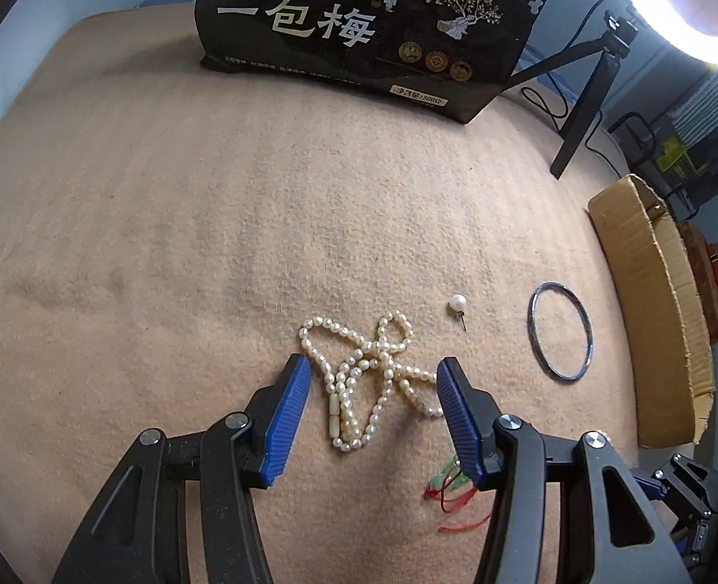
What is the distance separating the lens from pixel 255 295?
4.84 inches

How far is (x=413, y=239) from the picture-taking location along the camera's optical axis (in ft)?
0.509

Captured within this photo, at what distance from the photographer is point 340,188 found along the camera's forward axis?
0.153 meters

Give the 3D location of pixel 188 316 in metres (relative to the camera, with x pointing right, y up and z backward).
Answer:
(-0.071, -0.010, -0.111)

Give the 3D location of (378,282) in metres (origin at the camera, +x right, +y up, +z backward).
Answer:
(0.009, 0.004, -0.141)

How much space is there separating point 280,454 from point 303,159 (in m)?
0.142

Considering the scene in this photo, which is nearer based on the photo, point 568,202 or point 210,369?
point 210,369

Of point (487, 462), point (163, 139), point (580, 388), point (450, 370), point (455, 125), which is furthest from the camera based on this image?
point (455, 125)

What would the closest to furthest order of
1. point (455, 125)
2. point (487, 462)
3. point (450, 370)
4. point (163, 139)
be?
point (487, 462) < point (450, 370) < point (163, 139) < point (455, 125)

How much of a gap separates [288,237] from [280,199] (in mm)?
22

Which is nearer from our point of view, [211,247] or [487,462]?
[487,462]

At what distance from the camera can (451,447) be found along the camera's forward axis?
12.3 cm

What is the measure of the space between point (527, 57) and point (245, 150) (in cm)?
74.0

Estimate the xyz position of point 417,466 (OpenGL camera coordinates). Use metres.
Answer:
(0.025, -0.077, -0.116)

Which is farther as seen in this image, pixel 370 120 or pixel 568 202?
pixel 568 202

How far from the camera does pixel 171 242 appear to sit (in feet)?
0.387

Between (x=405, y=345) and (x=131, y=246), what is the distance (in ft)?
0.446

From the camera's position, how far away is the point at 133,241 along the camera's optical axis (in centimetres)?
11.2

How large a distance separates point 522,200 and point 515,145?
0.252 feet

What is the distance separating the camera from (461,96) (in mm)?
188

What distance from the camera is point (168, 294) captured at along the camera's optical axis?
111mm

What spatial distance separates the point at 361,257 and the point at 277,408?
8.1 centimetres

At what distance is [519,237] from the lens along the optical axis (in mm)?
183
